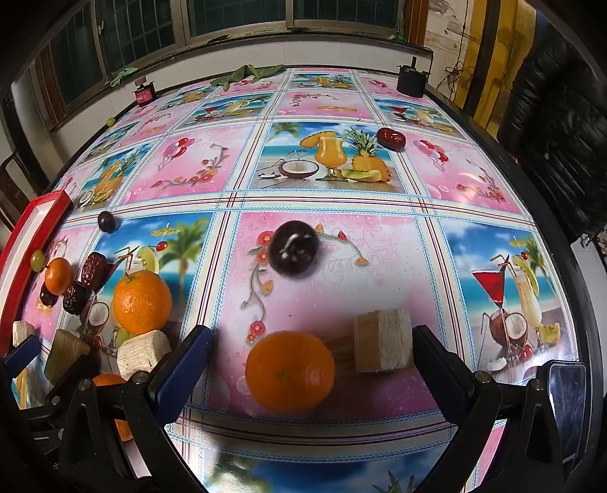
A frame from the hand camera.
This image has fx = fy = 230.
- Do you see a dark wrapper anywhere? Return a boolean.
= False
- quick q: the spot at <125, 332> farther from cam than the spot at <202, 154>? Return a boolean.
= False
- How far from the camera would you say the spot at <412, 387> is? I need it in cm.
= 9.6
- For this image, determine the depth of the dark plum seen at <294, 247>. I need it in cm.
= 11.7
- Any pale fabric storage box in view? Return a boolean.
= False
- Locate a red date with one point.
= <391, 138>
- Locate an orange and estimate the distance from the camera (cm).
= <290, 370>, 7.7 centimetres
